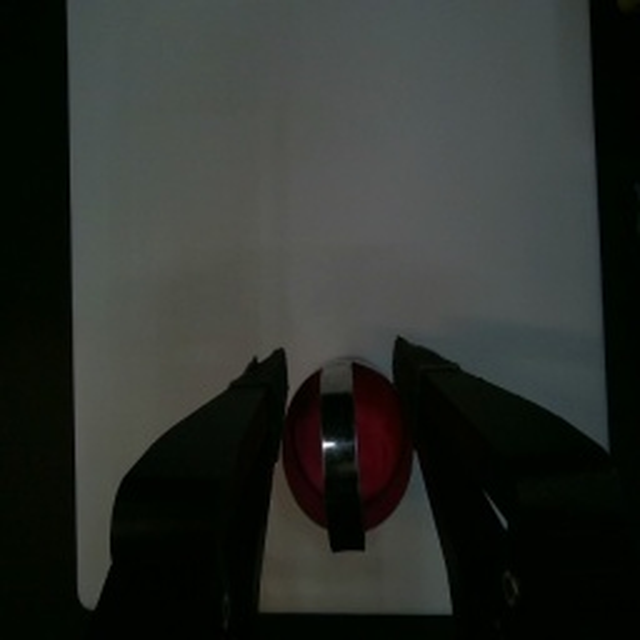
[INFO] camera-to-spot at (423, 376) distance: 0.113 m
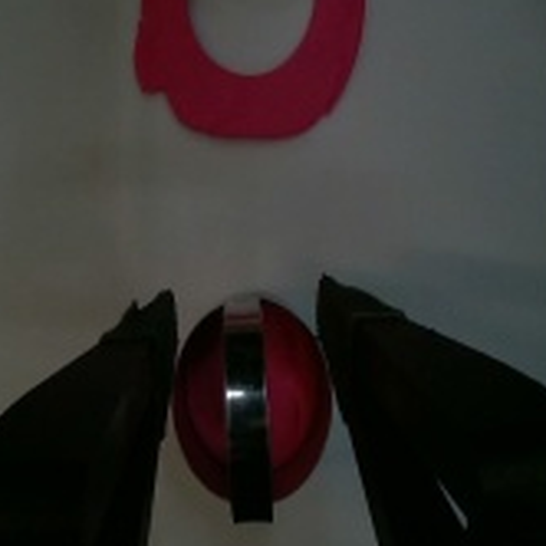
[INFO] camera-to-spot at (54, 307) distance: 0.218 m
